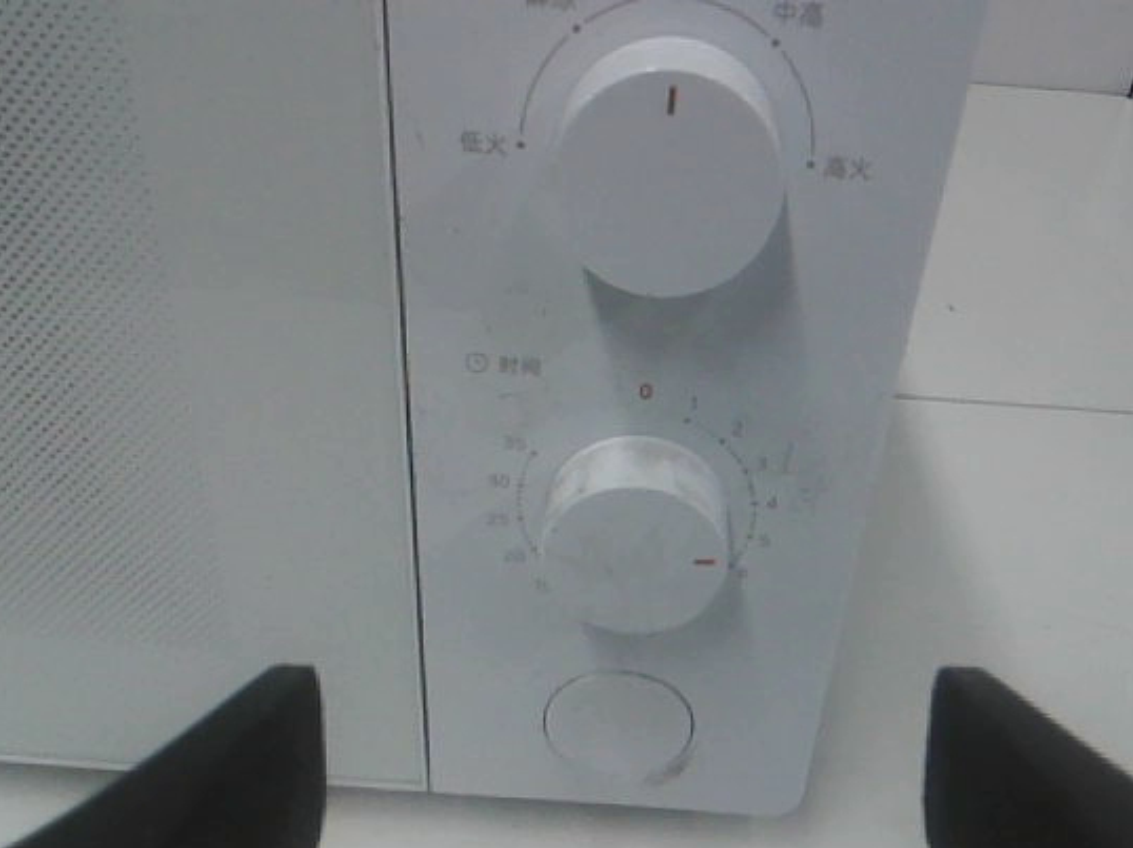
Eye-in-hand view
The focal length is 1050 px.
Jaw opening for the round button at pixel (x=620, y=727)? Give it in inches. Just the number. 1.4
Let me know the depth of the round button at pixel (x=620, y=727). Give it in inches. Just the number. 9.9
